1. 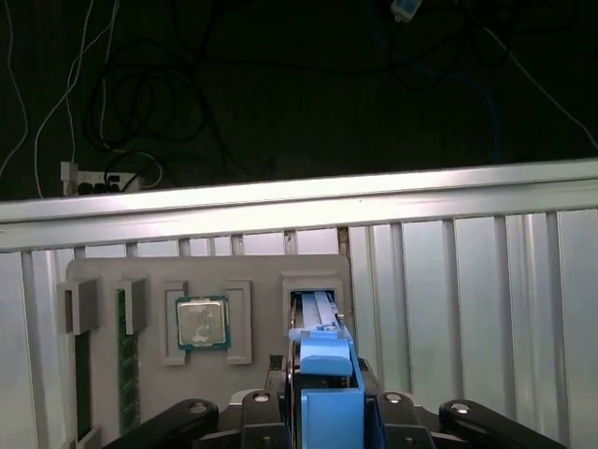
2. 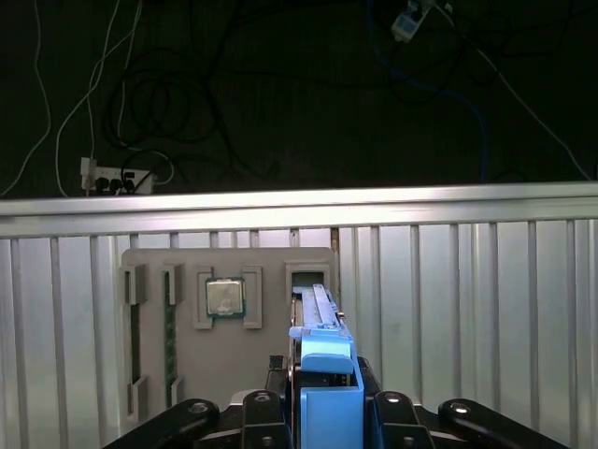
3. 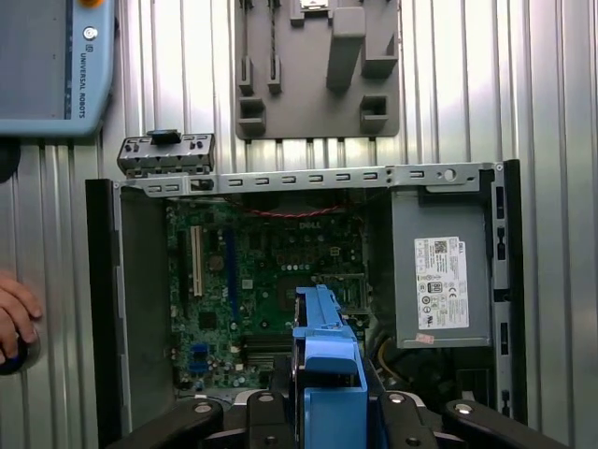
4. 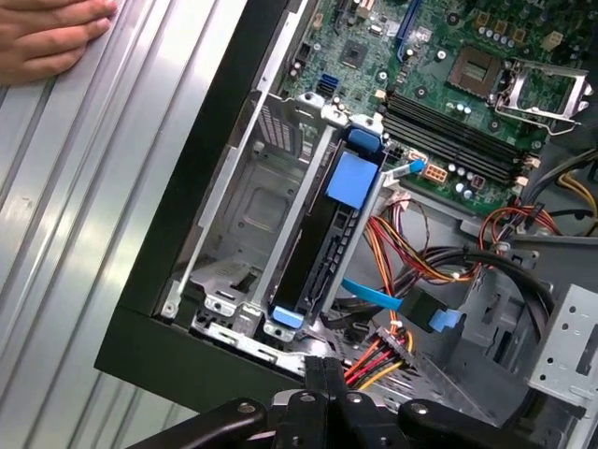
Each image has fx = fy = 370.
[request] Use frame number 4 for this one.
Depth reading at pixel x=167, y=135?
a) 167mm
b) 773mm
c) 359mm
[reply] c)
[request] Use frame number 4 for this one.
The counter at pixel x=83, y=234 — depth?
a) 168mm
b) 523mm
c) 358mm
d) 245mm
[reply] c)
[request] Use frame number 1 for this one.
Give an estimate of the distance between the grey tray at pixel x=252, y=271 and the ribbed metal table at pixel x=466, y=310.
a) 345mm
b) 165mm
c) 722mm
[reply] b)
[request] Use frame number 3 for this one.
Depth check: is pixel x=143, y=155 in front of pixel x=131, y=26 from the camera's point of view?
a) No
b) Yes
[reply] b)
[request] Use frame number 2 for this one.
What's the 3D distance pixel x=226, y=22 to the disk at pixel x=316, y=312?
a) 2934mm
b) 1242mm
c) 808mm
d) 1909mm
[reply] b)
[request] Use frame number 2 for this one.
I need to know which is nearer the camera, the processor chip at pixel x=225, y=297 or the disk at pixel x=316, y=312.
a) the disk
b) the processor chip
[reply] a)
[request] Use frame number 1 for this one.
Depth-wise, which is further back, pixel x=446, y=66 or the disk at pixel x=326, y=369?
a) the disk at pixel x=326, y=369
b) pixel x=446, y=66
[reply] b)
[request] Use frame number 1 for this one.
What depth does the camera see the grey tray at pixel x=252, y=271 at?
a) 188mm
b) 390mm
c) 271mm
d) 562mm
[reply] c)
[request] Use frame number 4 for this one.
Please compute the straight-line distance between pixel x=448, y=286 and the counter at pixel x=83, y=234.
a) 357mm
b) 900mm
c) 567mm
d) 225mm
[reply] a)
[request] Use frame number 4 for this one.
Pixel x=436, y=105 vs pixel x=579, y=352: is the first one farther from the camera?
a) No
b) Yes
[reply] b)
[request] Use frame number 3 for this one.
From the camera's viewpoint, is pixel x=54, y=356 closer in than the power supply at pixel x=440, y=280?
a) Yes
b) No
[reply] b)
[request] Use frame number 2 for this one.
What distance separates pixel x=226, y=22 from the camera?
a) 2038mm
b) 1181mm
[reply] b)
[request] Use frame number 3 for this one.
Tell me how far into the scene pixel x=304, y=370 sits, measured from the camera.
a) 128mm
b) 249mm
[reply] a)
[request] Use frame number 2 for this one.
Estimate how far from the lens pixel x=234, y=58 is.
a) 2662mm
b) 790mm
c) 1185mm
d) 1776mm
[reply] c)
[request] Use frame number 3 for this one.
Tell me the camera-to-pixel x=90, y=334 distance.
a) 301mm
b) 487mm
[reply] b)
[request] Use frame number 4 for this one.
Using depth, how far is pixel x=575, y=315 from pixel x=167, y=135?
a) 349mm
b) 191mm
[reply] a)
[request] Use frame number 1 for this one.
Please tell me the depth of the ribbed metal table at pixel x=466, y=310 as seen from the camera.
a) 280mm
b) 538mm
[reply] a)
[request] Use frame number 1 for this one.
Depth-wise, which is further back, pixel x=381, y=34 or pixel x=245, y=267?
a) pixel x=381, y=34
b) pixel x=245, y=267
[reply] a)
